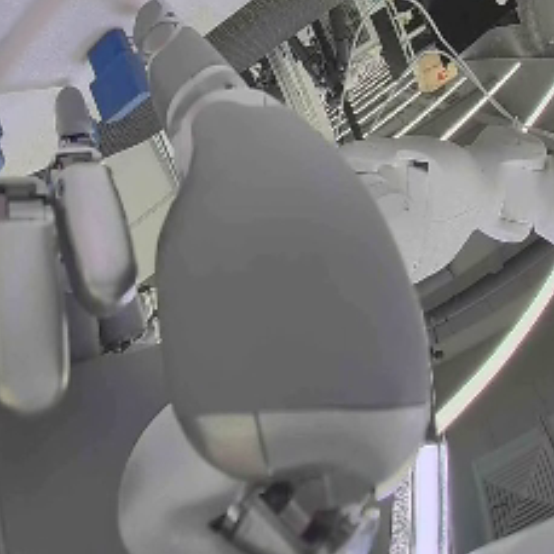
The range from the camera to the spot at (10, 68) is 81 mm.
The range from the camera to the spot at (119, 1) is 89 mm.
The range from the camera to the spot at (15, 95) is 102 mm.
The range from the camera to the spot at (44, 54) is 88 mm.
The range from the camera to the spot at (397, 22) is 3643 mm.
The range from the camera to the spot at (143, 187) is 1236 mm.
